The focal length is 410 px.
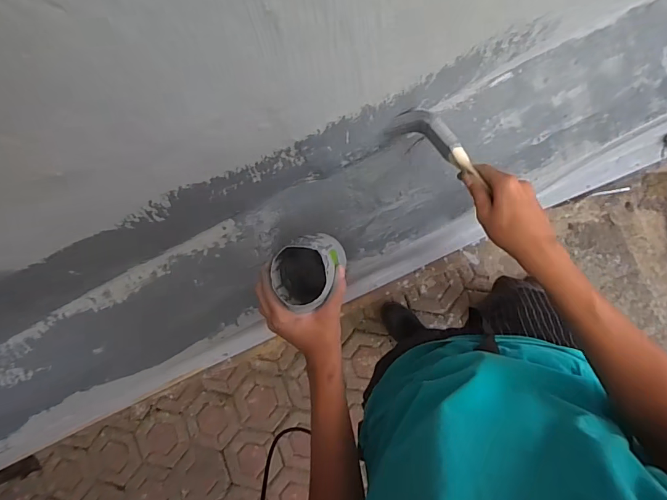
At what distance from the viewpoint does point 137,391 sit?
5.572 feet

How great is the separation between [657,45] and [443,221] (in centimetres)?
37.0

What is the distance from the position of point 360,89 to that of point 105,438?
1.889 meters

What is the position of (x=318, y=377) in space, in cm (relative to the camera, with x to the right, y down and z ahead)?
(-1.8, 15.1, 48.7)

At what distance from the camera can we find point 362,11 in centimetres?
28.5

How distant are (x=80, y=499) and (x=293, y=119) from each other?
2013 millimetres

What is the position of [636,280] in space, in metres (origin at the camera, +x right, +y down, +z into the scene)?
(0.988, 0.099, 1.344)

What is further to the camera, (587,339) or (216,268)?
(216,268)

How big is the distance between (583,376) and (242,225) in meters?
0.479

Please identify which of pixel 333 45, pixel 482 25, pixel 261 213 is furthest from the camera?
pixel 261 213

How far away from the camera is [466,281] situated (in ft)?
4.714

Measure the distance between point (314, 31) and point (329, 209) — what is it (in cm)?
34.1

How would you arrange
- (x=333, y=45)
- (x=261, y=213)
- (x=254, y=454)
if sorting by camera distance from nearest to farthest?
1. (x=333, y=45)
2. (x=261, y=213)
3. (x=254, y=454)

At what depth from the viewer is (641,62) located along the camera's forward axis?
0.570 metres

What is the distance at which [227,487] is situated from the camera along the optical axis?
1.559m

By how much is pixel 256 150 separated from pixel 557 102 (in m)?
0.438

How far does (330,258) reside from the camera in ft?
1.519

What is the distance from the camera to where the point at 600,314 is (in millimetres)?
402

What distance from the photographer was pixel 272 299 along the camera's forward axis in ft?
1.565

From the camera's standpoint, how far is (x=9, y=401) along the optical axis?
2.372 ft

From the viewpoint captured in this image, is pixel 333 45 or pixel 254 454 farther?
pixel 254 454

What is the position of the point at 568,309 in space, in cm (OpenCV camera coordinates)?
(23.7, 6.0, 41.6)
